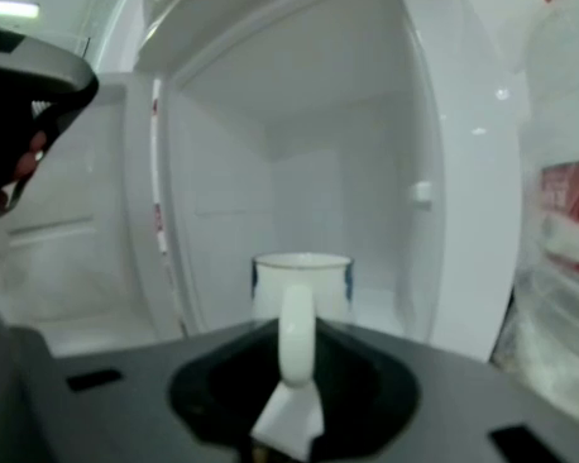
the surface at (315, 206) depth estimate: 11.1 inches
farther from camera (the surface at (181, 72) vs the cup at (304, 278)): The surface at (181, 72)
depth offset the surface at (383, 223) relative to the surface at (432, 204): 5.8 inches
